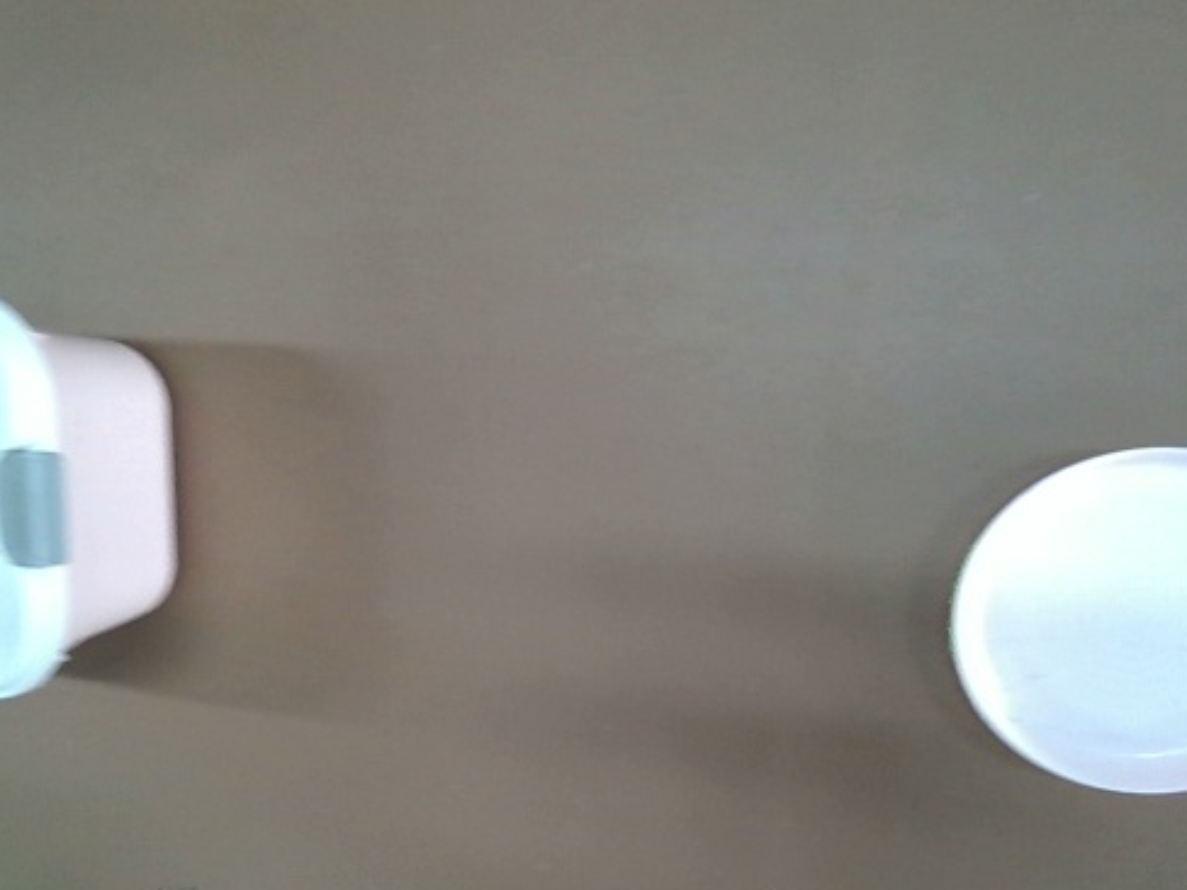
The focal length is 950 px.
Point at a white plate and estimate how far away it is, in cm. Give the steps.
Position in the image: (1139, 599)
Opposite edges: (1135, 451), (1135, 791)
Size in the image = 791 - 451 = 340 px
Real size ≈ 18.2 cm
Distance = focal length * real size / size in the image = 950 * 18.2 / 340 = 50.9 cm
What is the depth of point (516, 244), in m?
0.569
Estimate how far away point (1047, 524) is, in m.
0.503
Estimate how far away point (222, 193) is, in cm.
62.1
